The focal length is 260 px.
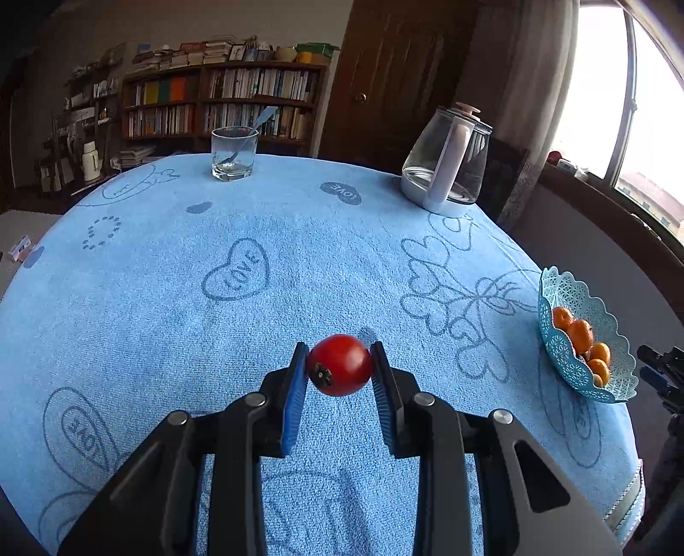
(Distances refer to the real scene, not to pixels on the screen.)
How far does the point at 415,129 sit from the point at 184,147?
1.687m

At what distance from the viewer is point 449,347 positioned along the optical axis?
206 millimetres

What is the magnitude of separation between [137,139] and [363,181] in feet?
6.891

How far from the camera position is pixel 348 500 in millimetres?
106

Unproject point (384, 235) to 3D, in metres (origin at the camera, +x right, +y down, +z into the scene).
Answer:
(0.055, -0.056, 0.314)

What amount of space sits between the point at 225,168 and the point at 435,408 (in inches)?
16.19

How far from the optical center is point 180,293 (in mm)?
185

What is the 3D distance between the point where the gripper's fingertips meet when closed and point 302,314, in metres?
0.077

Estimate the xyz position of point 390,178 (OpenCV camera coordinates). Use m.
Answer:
(0.104, -0.212, 0.500)

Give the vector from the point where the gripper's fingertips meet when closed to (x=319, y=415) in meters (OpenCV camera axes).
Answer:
(-0.012, 0.046, 0.014)

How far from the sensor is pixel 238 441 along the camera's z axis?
57mm

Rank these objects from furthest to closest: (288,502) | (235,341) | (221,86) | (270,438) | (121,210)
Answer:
1. (221,86)
2. (121,210)
3. (235,341)
4. (288,502)
5. (270,438)

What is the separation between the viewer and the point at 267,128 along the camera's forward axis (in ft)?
4.802

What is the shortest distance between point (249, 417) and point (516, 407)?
215 millimetres

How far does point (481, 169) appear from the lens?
0.396 m

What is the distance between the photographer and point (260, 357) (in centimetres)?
16.6

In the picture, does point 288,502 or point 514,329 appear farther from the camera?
point 514,329

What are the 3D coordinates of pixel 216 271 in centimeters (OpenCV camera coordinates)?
(-10.7, -0.9, 21.2)

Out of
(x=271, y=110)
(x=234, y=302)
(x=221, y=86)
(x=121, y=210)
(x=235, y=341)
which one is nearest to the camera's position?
(x=235, y=341)

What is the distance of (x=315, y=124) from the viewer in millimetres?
1477

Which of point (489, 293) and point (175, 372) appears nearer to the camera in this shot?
point (175, 372)

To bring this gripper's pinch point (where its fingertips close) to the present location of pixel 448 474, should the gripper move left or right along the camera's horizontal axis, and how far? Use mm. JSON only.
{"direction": "right", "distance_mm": 26}

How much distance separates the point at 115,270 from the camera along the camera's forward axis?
175mm

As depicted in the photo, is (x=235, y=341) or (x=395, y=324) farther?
(x=395, y=324)

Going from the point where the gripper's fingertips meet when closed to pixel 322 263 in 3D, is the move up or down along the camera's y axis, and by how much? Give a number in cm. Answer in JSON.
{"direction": "up", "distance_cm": 5.3}

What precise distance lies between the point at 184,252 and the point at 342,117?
174.0cm

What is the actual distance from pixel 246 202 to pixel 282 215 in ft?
0.184
